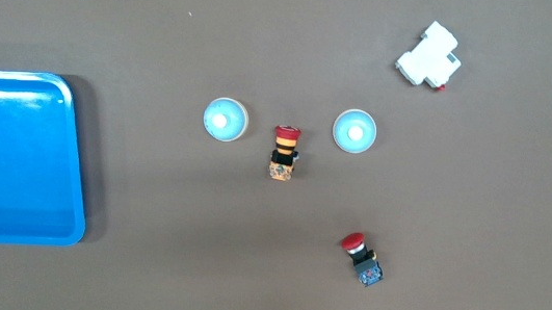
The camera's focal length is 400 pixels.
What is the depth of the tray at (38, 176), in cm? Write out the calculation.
True size ≈ 26.1 cm
Edge pixels: (40, 73), (40, 243)
Size in pixels = 243 - 73 = 170 px
Depth = focal length · true size / size in pixels = 400 · 26.1 / 170 = 61.4 cm
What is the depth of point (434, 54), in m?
0.546
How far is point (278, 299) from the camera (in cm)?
66.4
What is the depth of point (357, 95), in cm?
59.4
